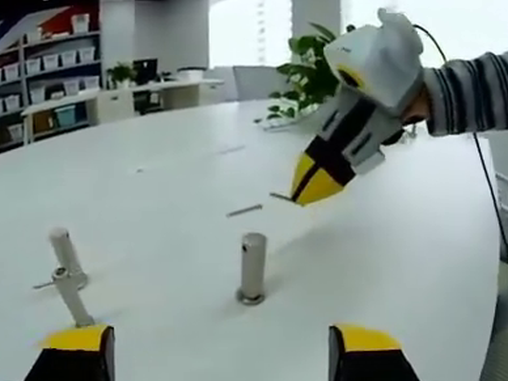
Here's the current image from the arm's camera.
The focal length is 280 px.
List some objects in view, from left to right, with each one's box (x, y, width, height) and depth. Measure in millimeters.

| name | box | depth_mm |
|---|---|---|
| white storage bin | [4, 63, 16, 18] | 3435 |
| white storage bin | [4, 94, 17, 19] | 3671 |
| white storage bin | [43, 54, 16, 17] | 3736 |
| silver metal cylinder | [48, 228, 40, 61] | 233 |
| silver metal cylinder | [52, 267, 44, 60] | 182 |
| white storage bin | [60, 50, 17, 17] | 3895 |
| white storage bin | [63, 79, 17, 17] | 4152 |
| white storage bin | [71, 13, 19, 21] | 3786 |
| white storage bin | [79, 47, 17, 16] | 4078 |
| green potted plant | [107, 63, 29, 25] | 2945 |
| silver metal cylinder | [236, 233, 31, 72] | 231 |
| green potted plant | [266, 24, 73, 96] | 762 |

